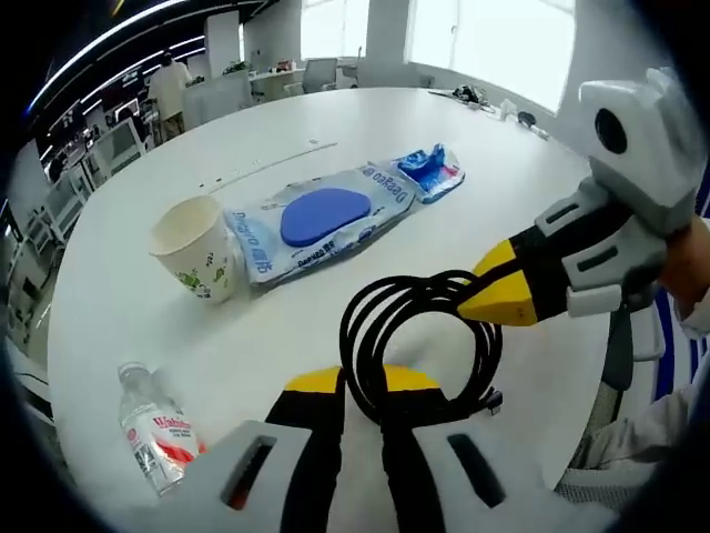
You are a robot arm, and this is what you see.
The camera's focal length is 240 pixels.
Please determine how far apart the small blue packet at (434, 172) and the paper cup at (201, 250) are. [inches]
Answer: 13.3
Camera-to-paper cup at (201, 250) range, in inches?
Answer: 5.5
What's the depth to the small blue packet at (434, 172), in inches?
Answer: 13.5
